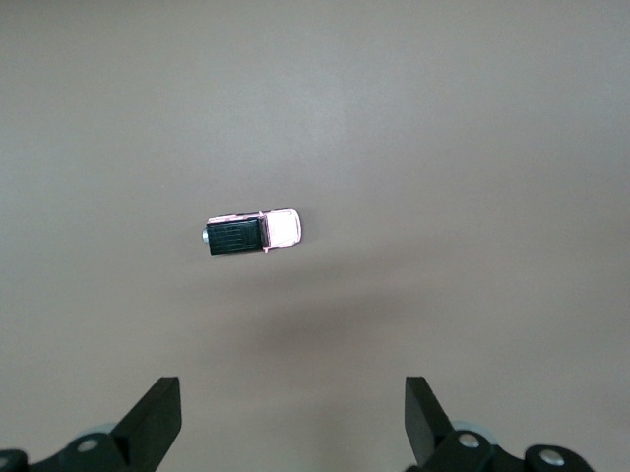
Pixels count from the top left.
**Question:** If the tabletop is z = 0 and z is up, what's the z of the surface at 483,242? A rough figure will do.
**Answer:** 0 inches

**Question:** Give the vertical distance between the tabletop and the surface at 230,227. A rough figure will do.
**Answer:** 2 inches

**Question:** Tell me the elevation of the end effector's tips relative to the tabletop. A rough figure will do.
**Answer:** 15 inches

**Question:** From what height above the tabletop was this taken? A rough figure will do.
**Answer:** 21 inches

